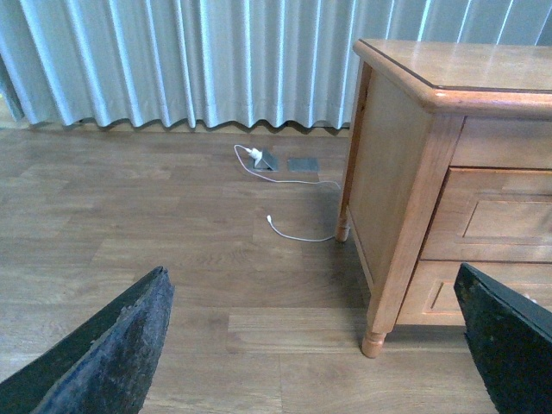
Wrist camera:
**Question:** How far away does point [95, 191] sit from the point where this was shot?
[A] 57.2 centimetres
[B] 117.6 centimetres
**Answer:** B

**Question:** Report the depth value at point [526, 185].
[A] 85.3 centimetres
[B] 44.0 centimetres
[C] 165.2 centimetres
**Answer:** B

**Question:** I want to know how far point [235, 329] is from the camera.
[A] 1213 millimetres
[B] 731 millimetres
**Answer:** B

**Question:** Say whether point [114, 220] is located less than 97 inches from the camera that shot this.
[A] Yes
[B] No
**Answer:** A

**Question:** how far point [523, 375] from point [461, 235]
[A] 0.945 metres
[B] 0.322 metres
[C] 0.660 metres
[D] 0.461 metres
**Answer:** D

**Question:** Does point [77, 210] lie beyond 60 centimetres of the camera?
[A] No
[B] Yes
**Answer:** B

